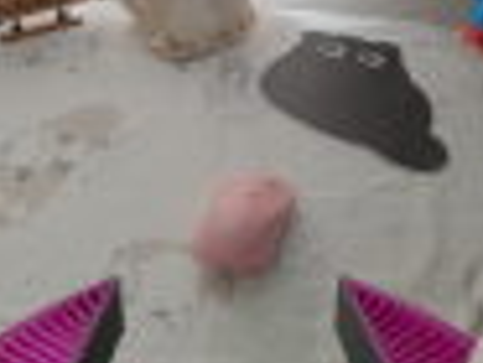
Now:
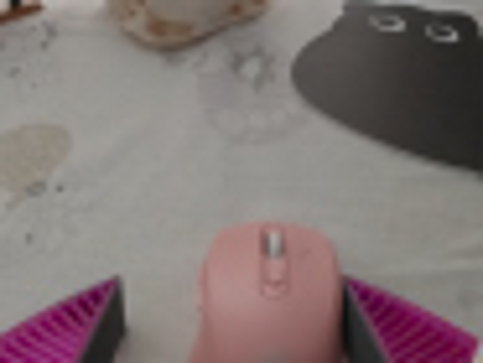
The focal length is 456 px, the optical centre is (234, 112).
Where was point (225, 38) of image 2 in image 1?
[218, 55]
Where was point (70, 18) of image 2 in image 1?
[106, 31]
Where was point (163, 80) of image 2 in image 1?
[177, 81]
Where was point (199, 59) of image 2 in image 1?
[200, 69]
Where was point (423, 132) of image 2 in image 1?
[340, 123]
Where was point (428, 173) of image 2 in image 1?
[338, 146]
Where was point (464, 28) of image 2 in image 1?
[390, 55]
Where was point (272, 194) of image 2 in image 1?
[244, 151]
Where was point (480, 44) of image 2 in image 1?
[398, 67]
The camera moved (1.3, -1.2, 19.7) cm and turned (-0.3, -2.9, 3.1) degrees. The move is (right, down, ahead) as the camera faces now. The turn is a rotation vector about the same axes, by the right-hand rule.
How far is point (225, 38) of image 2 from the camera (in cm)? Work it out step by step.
In image 1: (218, 55)
Lens distortion: small
Corrected for the turn = (218, 55) rotated by (0.3, 2.9, -3.1) degrees = (238, 53)
Parallax in y = 53 - 38 = 15 px
Pixels from centre = 53 - 112 = -59 px
Depth = (focal length × move down - pixels from centre × move ahead) / parallax = (456 × (-1.2) - (-59) × 19.7) / 15 = (-547.2 - (-1162.3)) / 15 = 615.1 / 15 = 41.0 cm
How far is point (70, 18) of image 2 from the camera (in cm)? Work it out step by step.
In image 1: (106, 31)
Lens distortion: too large to triangulate
Depth by eye ≈ 45.4 cm
